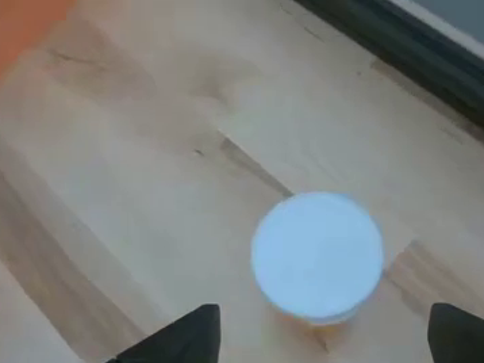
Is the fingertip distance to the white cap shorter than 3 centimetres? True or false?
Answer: false
